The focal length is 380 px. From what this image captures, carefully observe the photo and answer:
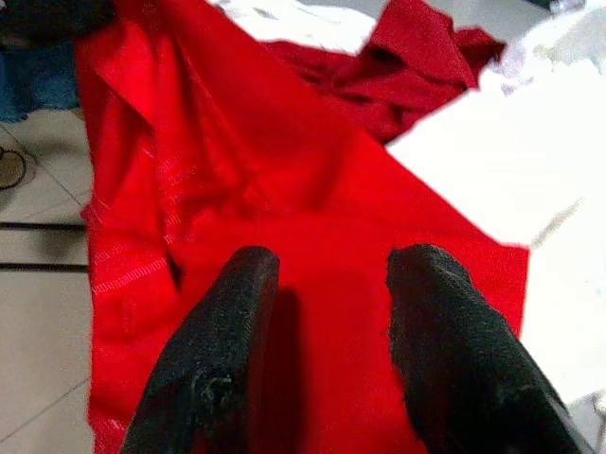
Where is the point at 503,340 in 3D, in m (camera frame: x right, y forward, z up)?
(0.033, 0.063, -0.019)

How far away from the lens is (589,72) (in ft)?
1.080

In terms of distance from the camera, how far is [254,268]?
0.276ft

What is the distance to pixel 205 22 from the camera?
16.4 cm

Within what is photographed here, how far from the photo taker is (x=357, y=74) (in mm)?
308

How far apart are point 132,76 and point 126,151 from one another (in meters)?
0.035

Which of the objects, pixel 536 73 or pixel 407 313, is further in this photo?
pixel 536 73

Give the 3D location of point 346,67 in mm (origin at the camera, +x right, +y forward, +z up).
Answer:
(35, 312, 126)

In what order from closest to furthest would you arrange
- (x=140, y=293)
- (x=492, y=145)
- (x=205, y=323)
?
1. (x=205, y=323)
2. (x=140, y=293)
3. (x=492, y=145)

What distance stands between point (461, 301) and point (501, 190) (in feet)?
0.652

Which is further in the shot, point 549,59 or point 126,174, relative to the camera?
point 549,59

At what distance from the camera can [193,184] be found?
179 millimetres

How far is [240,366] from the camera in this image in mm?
60

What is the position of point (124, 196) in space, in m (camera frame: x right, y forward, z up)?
(-0.084, 0.182, 0.012)

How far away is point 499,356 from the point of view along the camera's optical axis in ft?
0.197

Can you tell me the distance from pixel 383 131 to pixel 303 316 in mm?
217

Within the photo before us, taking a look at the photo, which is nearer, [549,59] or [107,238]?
[107,238]

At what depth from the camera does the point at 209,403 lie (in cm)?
5.7

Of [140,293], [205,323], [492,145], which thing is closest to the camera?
[205,323]

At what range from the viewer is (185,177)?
0.178 m

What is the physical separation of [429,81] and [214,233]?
0.783 ft

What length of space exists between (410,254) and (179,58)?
0.138m
